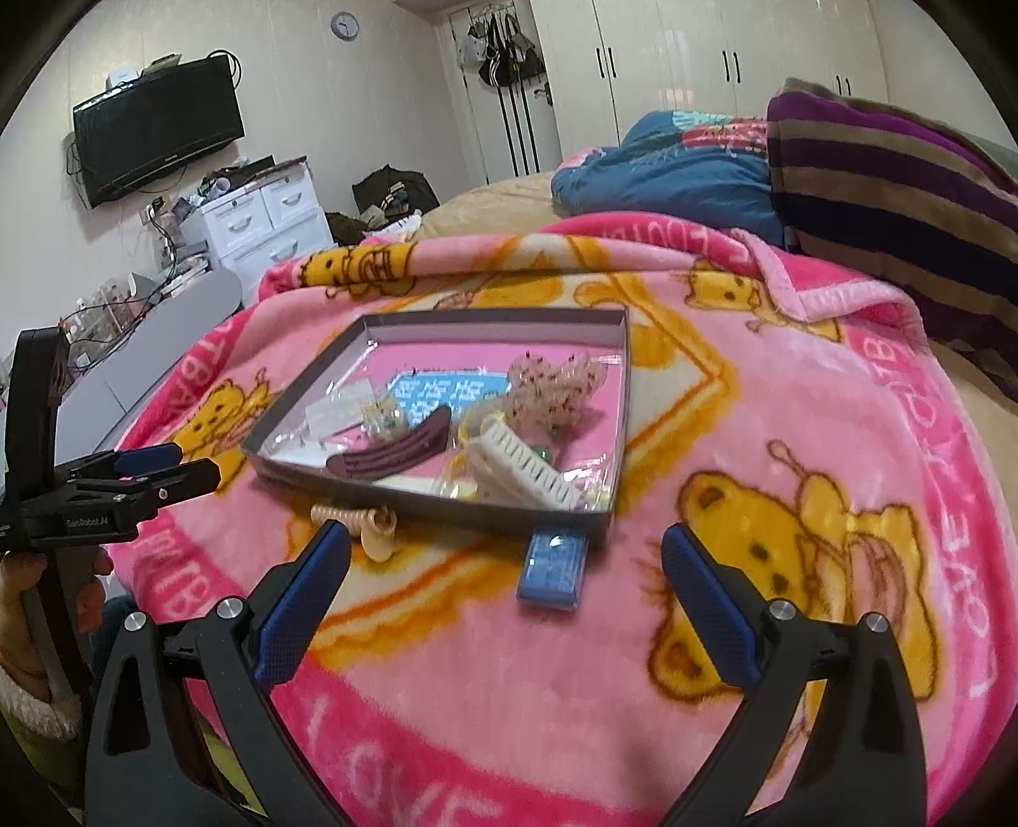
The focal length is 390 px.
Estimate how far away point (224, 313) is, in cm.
105.2
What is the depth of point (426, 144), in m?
2.372
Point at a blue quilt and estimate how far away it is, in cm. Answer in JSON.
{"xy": [698, 168], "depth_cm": 44.5}
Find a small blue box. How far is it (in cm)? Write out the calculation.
Pixel: (557, 555)
Edge pixels: (524, 564), (583, 574)
Span in the image = √((583 - 524)² + (574 - 564)²) = 60 px
True span ≈ 3.1 cm
Depth = focal length × true span / span in the image = 390 × 3.1 / 60 = 20.1 cm
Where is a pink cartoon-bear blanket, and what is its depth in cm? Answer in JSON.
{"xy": [796, 420], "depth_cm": 24.8}
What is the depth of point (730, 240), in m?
0.421
